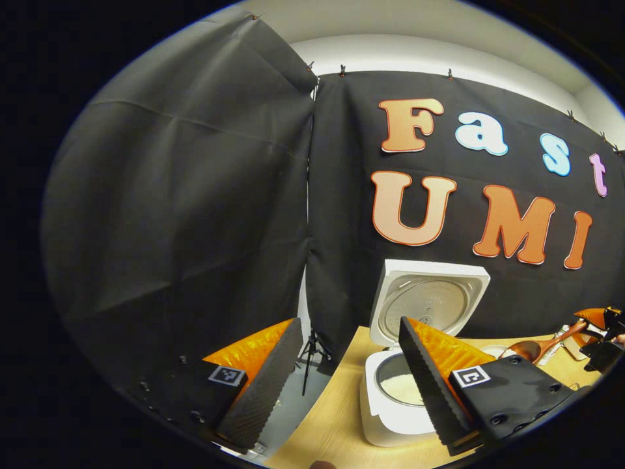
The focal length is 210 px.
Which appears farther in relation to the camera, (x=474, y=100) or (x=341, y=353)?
(x=341, y=353)

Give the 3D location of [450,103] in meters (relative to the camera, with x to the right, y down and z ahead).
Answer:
(0.536, -0.642, 0.559)

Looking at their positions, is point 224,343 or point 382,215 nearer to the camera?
point 224,343

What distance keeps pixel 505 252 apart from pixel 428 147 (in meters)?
0.560

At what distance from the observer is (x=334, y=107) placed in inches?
32.17

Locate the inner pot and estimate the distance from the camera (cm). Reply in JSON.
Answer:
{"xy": [401, 385], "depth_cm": 36.3}

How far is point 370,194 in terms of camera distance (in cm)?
81.0

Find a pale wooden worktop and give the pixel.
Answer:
[337,430]

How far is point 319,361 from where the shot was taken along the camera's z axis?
110.6cm

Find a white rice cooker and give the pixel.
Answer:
[388,417]

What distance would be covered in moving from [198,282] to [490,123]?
1.177 m

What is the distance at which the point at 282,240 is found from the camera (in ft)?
2.607

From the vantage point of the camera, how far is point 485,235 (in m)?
0.569

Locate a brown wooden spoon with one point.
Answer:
(543,347)

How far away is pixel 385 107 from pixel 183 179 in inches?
32.45

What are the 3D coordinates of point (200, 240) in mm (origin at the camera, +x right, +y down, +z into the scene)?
(-278, 14, 458)

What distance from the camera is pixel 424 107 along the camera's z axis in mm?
621

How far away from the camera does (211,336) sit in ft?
1.627

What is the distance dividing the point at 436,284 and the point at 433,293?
2.7cm

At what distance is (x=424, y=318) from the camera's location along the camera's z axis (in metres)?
0.372

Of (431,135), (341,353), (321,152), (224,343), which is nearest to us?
(224,343)
